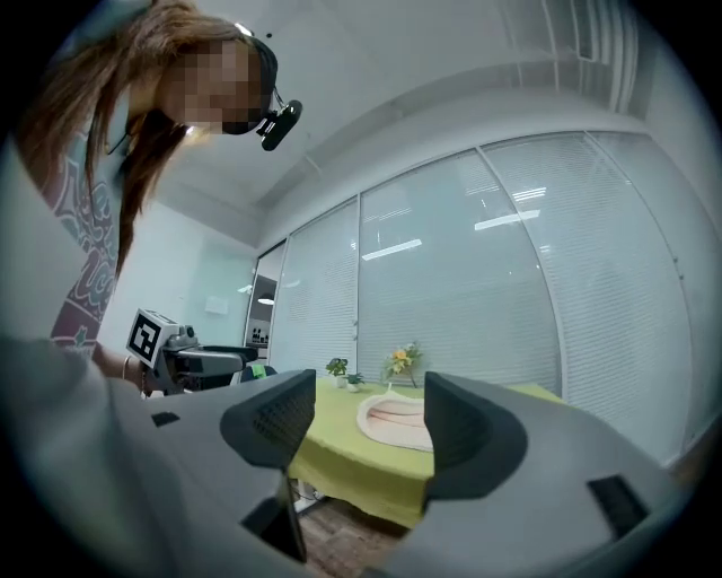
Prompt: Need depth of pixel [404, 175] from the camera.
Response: approx. 126 centimetres

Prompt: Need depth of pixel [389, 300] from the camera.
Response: approx. 102 centimetres

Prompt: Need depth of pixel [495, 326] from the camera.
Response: approx. 67 centimetres

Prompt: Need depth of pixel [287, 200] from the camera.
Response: approx. 250 centimetres

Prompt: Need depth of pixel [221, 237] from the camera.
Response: approx. 201 centimetres

